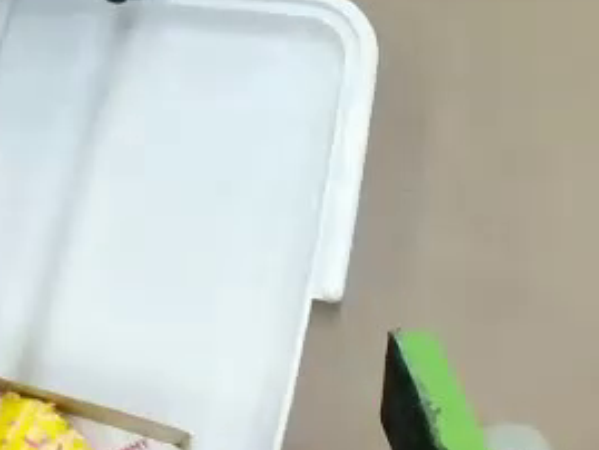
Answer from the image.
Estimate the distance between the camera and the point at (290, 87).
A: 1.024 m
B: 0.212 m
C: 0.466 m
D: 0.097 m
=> C
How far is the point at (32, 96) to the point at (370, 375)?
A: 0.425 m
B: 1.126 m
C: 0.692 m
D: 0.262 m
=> D
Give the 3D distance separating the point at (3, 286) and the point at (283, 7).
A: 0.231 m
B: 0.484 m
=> A
